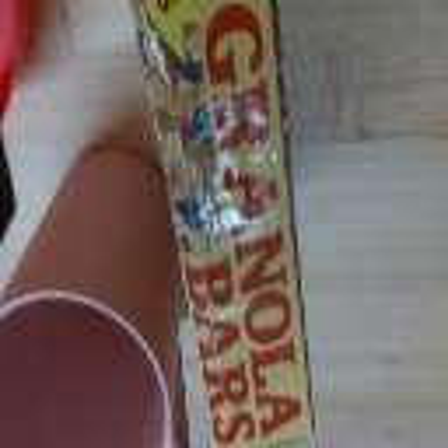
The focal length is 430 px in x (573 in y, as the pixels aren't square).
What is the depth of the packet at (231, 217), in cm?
11.1
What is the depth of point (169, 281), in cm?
18.4
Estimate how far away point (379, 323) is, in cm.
25.2
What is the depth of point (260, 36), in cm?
10.3
